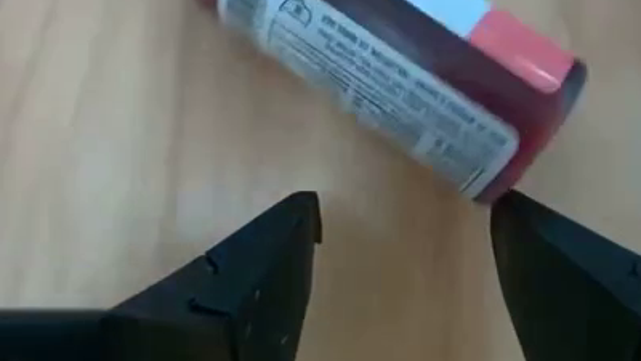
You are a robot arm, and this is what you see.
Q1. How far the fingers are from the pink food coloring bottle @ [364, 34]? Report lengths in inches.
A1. 1.6 inches

